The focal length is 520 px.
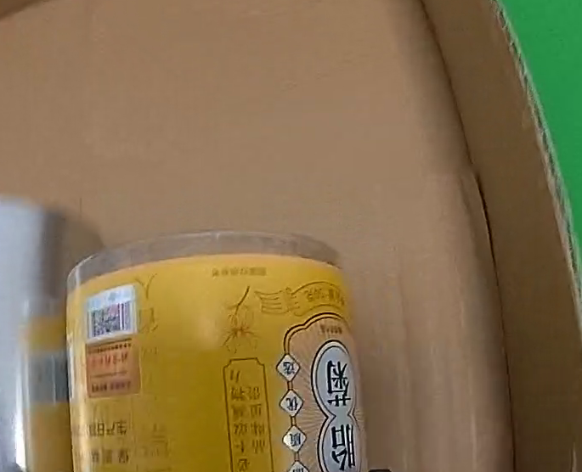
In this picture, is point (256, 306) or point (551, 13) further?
point (551, 13)

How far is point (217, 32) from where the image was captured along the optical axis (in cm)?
22.7

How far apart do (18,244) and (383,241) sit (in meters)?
0.117

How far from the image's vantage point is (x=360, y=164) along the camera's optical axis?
0.192 meters

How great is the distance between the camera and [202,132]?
20.9 centimetres

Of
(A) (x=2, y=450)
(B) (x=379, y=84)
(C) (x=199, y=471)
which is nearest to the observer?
(C) (x=199, y=471)

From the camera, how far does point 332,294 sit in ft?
0.389

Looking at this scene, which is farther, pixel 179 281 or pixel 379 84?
pixel 379 84

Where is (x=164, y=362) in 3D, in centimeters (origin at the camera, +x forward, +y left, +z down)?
(10.0, 2.5, 2.5)

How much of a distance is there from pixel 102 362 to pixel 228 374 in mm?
28

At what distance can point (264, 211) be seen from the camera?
19.2 cm

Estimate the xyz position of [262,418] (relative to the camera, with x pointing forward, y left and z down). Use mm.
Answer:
(98, 5, 35)

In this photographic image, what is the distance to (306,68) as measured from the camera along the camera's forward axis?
212 millimetres

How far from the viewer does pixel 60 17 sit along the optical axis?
0.256 meters

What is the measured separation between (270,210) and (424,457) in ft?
0.329

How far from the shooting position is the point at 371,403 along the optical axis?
0.533 ft

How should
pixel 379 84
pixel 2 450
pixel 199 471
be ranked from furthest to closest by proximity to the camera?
pixel 379 84, pixel 2 450, pixel 199 471

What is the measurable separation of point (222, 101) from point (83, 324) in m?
0.129

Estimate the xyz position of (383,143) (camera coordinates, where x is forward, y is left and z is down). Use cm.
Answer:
(19.3, -3.5, -3.5)

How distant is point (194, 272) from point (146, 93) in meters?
0.144

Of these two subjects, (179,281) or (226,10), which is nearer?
(179,281)

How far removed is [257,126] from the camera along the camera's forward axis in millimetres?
205

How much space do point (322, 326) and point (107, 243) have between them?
0.119 metres
